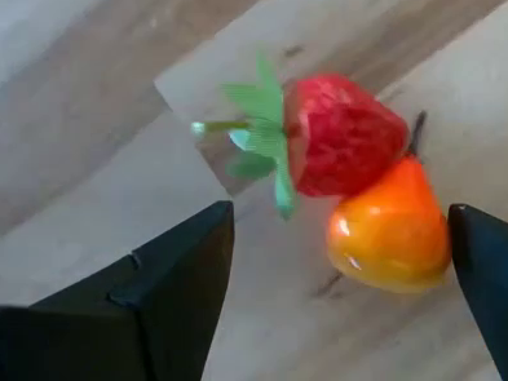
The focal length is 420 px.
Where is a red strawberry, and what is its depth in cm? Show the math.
Position in the image: (347, 131)
Edge pixels: (288, 137), (408, 131)
Apparent size = sqrt((408 - 288)**2 + (137 - 131)**2) = 120 px
Physical size ~ 3.0 cm
Depth = focal length * physical size / apparent size = 420 * 3.0 / 120 = 10.5 cm
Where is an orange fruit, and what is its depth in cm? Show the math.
Position in the image: (388, 234)
Edge pixels: (362, 193), (428, 287)
Apparent size = sqrt((428 - 362)**2 + (287 - 193)**2) = 115 px
Physical size ~ 2.6 cm
Depth = focal length * physical size / apparent size = 420 * 2.6 / 115 = 9.5 cm
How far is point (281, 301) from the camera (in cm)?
12.2
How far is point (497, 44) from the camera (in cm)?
12.1
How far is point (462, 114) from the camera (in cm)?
12.1
